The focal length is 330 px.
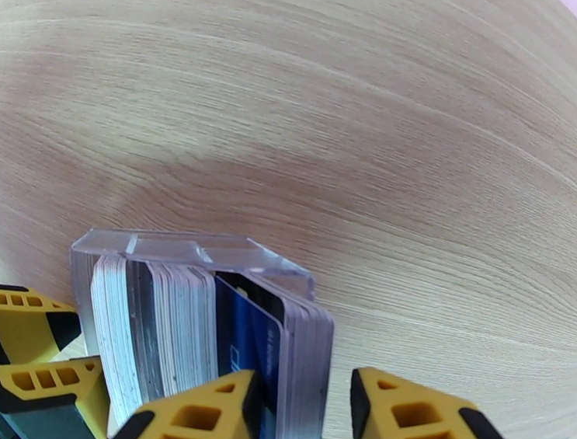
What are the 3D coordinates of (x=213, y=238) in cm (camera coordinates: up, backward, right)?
(-0.9, -15.9, -3.7)

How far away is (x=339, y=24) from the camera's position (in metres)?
0.16

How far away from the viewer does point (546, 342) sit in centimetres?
18.1

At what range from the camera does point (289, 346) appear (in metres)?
0.08

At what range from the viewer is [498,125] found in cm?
16.5

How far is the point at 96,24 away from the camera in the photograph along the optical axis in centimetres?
14.6

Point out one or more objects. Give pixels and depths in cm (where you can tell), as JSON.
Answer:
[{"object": "blue card", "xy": [249, 342], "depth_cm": 9.4}, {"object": "clear plastic rack", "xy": [191, 249]}]

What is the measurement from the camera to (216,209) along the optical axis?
159 mm

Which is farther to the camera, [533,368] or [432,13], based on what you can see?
[533,368]

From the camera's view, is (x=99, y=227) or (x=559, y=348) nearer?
(x=99, y=227)

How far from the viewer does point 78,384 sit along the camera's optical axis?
96 mm

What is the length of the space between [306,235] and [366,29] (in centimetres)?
12.0

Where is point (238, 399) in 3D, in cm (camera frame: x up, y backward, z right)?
(-4.4, -7.1, -1.3)

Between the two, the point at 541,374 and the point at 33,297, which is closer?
the point at 33,297

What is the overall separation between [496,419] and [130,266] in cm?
28.1

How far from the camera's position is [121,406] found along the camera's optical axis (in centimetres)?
10.4

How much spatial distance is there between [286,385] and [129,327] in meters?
0.06

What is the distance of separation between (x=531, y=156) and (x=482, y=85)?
0.195 ft
